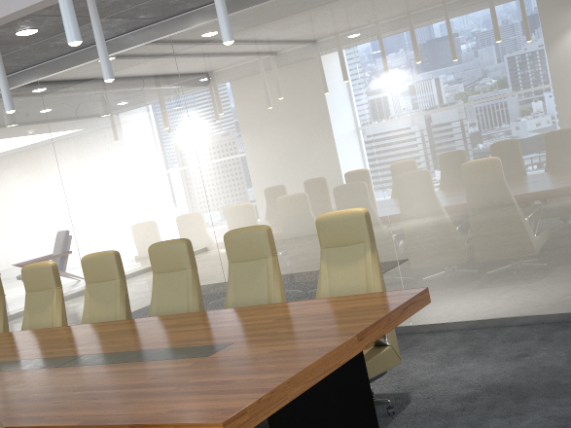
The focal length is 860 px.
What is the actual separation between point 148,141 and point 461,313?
150 inches

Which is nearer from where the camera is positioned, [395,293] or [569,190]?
[395,293]

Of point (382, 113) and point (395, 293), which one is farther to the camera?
point (382, 113)

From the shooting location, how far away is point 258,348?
4.69 m

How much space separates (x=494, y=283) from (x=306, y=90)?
250 cm

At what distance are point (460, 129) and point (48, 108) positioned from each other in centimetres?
493

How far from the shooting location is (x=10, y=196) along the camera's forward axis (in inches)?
415

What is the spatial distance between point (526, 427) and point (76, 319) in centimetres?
651

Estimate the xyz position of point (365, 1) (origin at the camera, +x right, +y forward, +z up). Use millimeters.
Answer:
(713, 7786, 1903)

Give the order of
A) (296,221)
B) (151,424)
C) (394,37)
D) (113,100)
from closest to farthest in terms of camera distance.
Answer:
1. (151,424)
2. (394,37)
3. (296,221)
4. (113,100)

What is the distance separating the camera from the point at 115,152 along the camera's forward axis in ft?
31.4

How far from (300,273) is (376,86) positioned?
203 cm

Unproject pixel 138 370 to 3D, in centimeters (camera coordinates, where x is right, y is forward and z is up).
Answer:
(-82, 480, -87)

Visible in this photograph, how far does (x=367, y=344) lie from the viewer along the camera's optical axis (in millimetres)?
4622

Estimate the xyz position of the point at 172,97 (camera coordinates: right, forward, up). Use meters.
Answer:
(-1.18, 9.04, 1.22)

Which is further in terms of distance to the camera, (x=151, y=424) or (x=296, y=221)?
(x=296, y=221)

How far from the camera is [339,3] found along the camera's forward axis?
7.91 meters

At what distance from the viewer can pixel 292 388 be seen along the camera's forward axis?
3.94 meters

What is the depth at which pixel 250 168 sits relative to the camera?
8.70 m

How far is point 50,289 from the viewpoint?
792 cm

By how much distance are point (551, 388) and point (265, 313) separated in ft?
6.45

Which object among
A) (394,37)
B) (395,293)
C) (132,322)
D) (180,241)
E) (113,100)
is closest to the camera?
(395,293)

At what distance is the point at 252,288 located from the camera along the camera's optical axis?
6.69m
